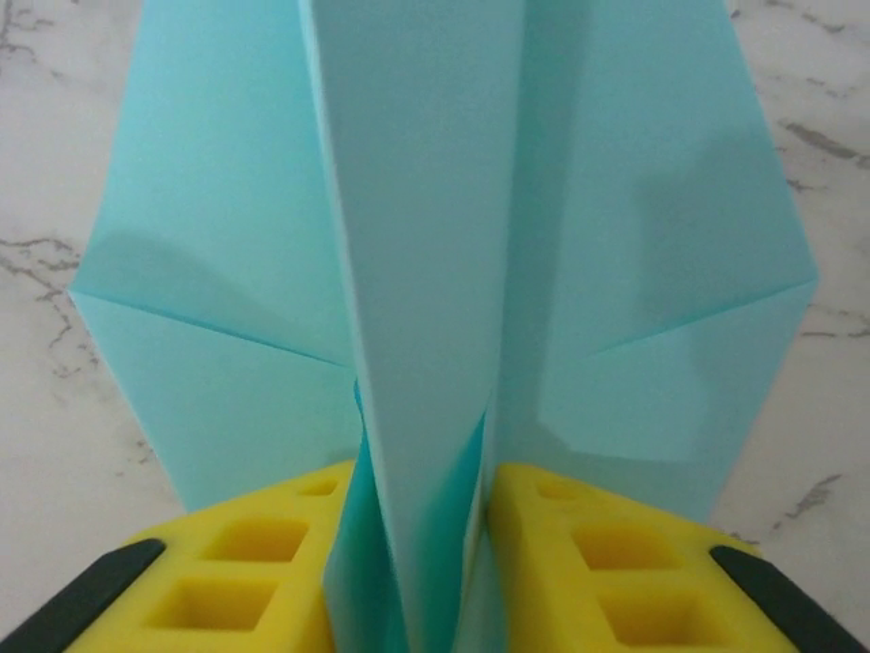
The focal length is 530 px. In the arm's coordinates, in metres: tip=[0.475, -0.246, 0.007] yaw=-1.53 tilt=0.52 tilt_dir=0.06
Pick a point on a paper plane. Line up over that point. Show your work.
Paper plane: at (408, 245)
Going straight down, the gripper lands at: (438, 490)
Gap right in the picture ≈ -0.004 m
Gap up in the picture ≈ 0.041 m
Picture right, in the arm's axes = (cos(yaw), sin(yaw)) = (cos(-1.53), sin(-1.53)) = (0.041, -0.999)
Picture up, in the arm's axes = (-sin(yaw), cos(yaw)) = (0.999, 0.041)
Move = gap right · picture right + gap up · picture up = -0.004 · (0.041, -0.999) + 0.041 · (0.999, 0.041) = (0.041, 0.006) m
Target = tip + move = (0.475, -0.246) + (0.041, 0.006) = (0.516, -0.240) m
Distance to move = √(0.041² + 0.006²) = 0.041 m
Lined up already (within 0.02 m)? 0.041 ≥ 0.02, so no
